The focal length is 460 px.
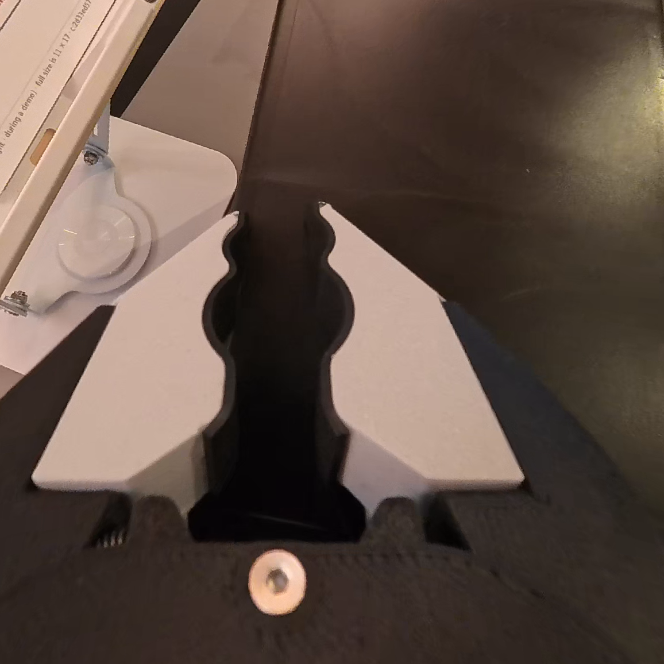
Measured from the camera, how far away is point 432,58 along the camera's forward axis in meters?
0.16

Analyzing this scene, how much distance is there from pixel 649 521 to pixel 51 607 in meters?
0.07

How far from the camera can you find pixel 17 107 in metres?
0.18

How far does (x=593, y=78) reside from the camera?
0.17 meters

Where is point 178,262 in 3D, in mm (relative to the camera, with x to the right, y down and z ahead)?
(-36, -17, 102)

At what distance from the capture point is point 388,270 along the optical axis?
0.345 feet

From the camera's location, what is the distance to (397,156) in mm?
157

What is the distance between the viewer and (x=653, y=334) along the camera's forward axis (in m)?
0.15

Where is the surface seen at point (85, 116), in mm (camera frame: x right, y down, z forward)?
(-115, -101, 189)

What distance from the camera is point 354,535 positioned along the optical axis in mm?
136

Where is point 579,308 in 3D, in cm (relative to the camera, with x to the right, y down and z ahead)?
(7.5, -1.1, 15.4)

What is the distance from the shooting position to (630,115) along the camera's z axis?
6.57 inches

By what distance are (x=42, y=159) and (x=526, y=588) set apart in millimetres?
217

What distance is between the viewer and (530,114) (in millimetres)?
163

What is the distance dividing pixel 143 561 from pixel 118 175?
0.38 m
